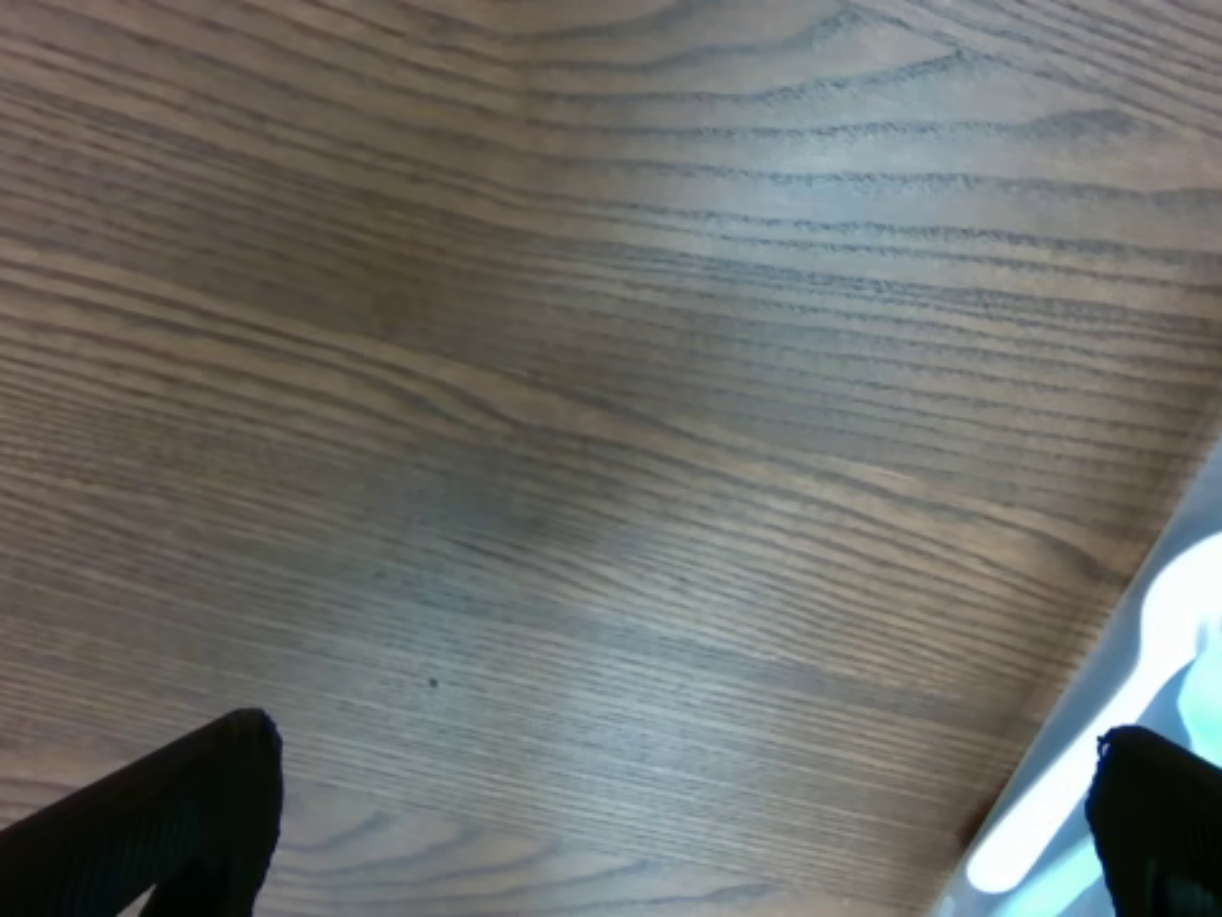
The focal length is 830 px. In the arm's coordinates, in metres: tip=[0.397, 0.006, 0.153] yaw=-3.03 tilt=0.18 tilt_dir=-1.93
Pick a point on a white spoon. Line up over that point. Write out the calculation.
White spoon: at (1202, 589)
Spot straight below the gripper: (646, 419)
Gap right in the picture ~ 0.181 m
Gap up in the picture ~ -0.057 m
Picture right, in the arm's axes = (cos(yaw), sin(yaw)) = (cos(-3.03), sin(-3.03)) = (-0.994, -0.111)
Picture up, in the arm's axes = (-sin(yaw), cos(yaw)) = (0.111, -0.994)
Move = gap right * picture right + gap up * picture up = 0.181 * (-0.994, -0.111) + (-0.057) * (0.111, -0.994) = (-0.186, 0.037) m
New position = tip + move = (0.397, 0.006) + (-0.186, 0.037) = (0.211, 0.043) m
Length of the move = sqrt((-0.186)**2 + 0.037**2) = 0.190 m
Lined up before moving (within 0.02 m)? 0.190 >= 0.02, so no
